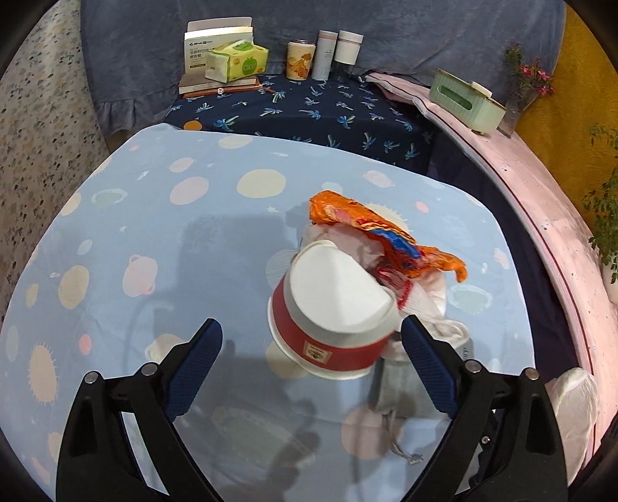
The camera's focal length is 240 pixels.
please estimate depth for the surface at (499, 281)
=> 8.8 in
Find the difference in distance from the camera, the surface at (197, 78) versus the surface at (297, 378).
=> 12.1 in
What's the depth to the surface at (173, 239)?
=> 7.7 in
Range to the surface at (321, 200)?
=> 5.7 in
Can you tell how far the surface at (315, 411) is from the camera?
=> 5.3 in
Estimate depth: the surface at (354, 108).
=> 20.6 in
